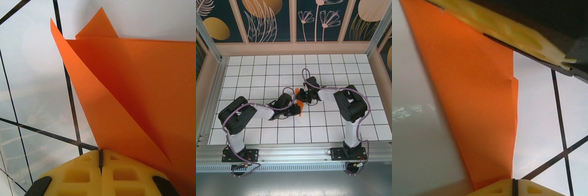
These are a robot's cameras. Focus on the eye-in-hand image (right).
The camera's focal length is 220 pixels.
The straight-line distance between the gripper tips and the paper seen at <476, 104> is 4.1cm.
